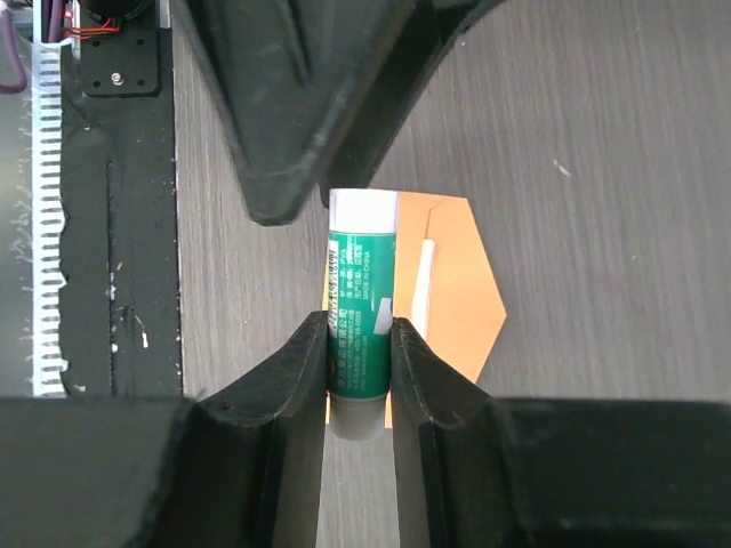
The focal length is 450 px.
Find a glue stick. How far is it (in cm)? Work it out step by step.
Location: (361, 246)
Opposite edges: (352, 440), (364, 190)
Apparent span = √((364 − 352)² + (440 − 190)²) = 250 px
True span ≈ 7.2 cm
Depth = focal length × true span ÷ apparent span = 450 × 7.2 ÷ 250 = 13.0 cm
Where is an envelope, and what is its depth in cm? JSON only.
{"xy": [463, 320], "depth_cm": 41.6}
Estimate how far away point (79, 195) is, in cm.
40.4
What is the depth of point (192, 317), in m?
0.403
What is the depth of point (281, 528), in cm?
7.5
